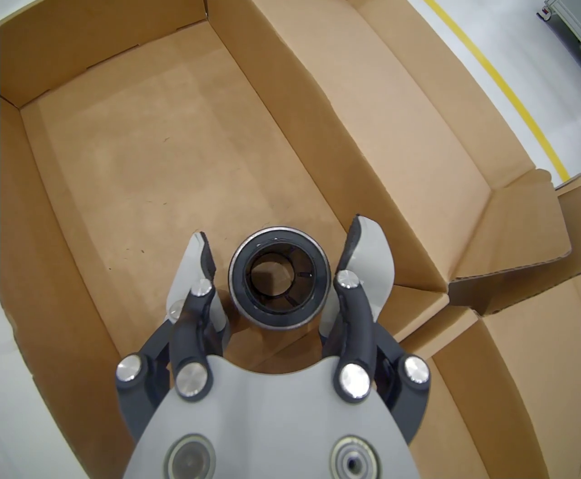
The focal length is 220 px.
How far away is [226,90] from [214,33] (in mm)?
69

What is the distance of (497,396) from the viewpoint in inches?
4.88

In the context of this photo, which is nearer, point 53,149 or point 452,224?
point 452,224

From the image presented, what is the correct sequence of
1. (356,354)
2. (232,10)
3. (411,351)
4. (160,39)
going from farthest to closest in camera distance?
(160,39)
(232,10)
(411,351)
(356,354)

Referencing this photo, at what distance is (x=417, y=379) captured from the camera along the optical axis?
6.3cm

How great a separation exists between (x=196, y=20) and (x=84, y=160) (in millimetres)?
170

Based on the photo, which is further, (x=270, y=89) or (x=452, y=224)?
(x=270, y=89)

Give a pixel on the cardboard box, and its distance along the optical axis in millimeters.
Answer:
[136,159], 179 millimeters

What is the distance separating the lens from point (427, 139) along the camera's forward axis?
18.2 centimetres

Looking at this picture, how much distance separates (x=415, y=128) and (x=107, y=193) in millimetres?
259

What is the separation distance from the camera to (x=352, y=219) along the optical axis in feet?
0.539

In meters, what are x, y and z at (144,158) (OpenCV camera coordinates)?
(-0.115, -0.060, 0.179)

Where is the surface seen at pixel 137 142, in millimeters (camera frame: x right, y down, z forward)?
(-123, -75, 181)

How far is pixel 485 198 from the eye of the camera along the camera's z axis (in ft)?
0.686

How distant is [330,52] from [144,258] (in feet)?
0.689

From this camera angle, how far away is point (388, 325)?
0.118 meters

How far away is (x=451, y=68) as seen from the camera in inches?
9.10

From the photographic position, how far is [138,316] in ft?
0.525
